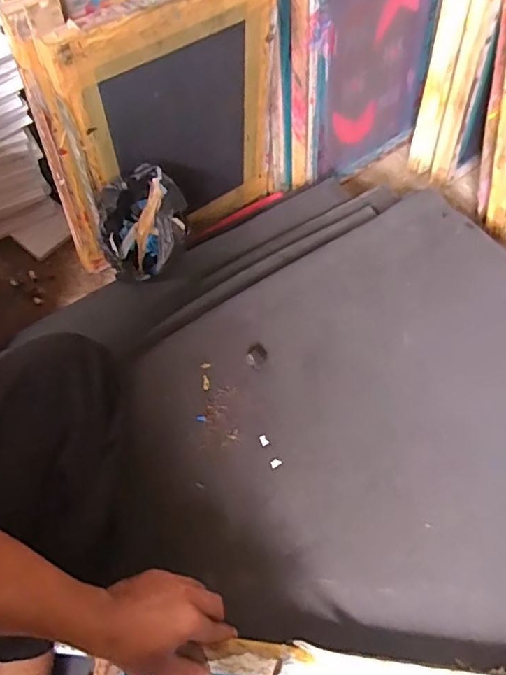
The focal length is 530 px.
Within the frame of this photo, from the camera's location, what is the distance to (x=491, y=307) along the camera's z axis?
814 millimetres

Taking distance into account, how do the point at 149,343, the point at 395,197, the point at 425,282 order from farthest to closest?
the point at 395,197, the point at 425,282, the point at 149,343

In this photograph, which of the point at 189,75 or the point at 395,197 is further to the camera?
the point at 395,197

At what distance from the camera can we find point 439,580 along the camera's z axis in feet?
2.150

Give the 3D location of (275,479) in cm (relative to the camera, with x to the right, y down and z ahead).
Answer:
(2.3, 17.5, 68.1)

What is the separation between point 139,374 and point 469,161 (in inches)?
33.35

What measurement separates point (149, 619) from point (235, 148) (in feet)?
2.382

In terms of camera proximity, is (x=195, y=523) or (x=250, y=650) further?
(x=195, y=523)

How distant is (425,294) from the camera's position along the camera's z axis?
2.687 ft

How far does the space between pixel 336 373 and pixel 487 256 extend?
1.005ft

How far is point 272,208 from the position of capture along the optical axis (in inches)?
37.07

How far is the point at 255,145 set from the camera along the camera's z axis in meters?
0.950

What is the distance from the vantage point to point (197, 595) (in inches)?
21.40

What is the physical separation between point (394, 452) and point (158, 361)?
1.077 feet

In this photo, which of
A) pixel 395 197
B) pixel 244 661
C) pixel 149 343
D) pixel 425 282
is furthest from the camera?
pixel 395 197

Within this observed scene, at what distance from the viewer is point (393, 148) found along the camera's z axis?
1149 millimetres

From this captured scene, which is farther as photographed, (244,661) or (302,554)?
(302,554)

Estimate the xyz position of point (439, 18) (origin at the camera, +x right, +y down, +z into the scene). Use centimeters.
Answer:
(31.7, -55.2, 93.0)

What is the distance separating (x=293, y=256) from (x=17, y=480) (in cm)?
53.0

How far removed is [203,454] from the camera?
68.2cm

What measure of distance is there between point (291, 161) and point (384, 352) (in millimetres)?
441

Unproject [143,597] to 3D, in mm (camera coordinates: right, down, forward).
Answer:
(-111, 256, 532)

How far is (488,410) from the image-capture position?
2.469 feet
